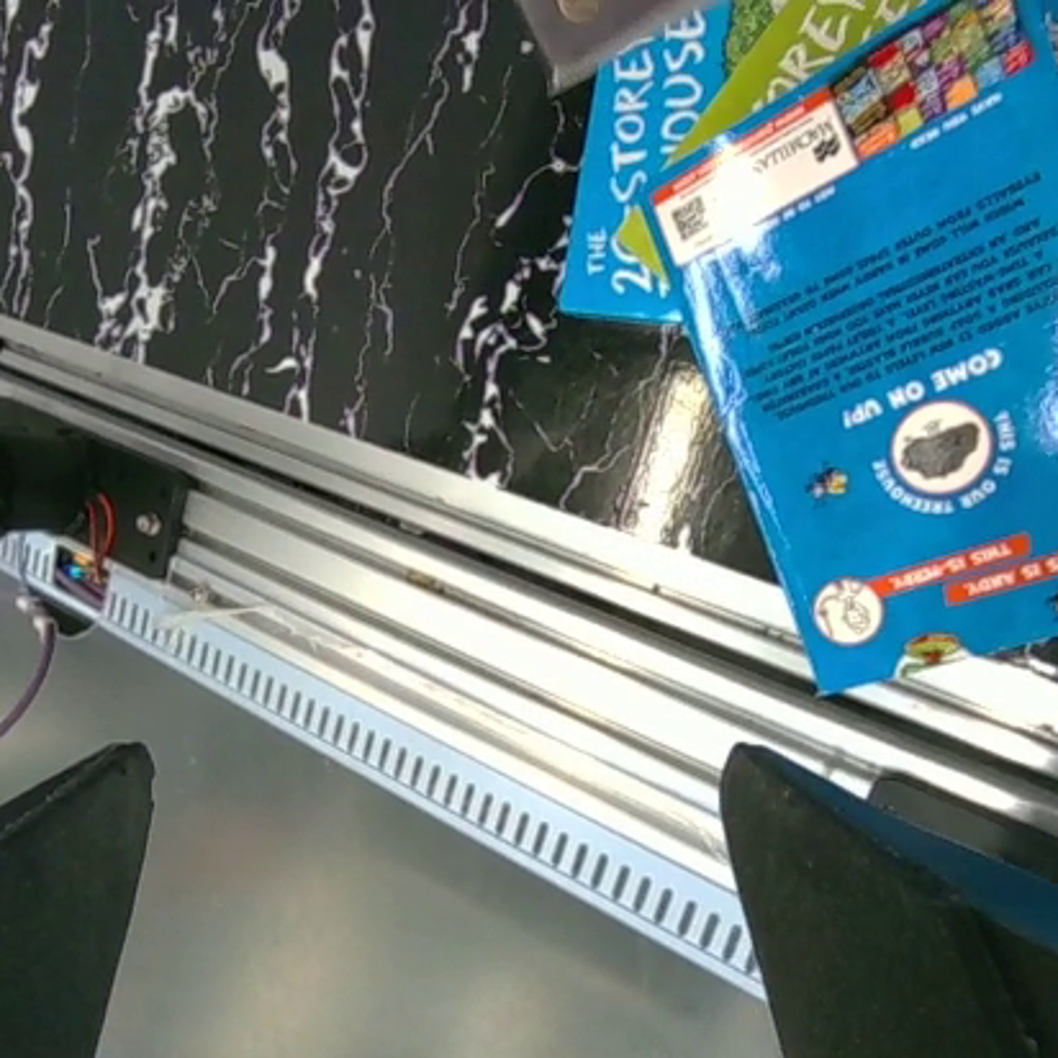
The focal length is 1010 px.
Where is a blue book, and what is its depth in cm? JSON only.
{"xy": [961, 430], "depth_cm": 31.9}
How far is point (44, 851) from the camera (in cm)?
10.9
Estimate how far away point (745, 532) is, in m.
0.424
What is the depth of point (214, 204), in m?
0.571
